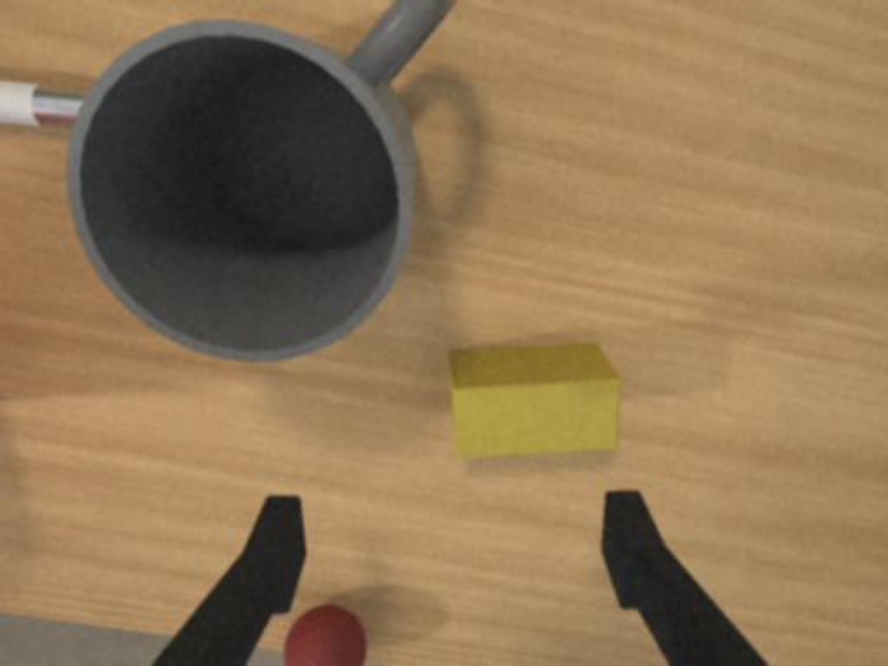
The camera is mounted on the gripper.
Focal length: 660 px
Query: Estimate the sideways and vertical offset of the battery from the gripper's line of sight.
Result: left 14.5 centimetres; up 11.1 centimetres
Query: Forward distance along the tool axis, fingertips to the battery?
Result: 8.8 centimetres
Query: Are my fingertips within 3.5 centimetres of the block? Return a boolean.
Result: false
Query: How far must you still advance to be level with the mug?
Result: 10.1 centimetres
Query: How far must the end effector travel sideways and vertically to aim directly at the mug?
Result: left 7.7 centimetres; up 8.3 centimetres
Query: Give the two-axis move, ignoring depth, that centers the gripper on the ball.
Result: left 5.8 centimetres; down 12.1 centimetres
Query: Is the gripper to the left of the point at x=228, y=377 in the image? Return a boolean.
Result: false
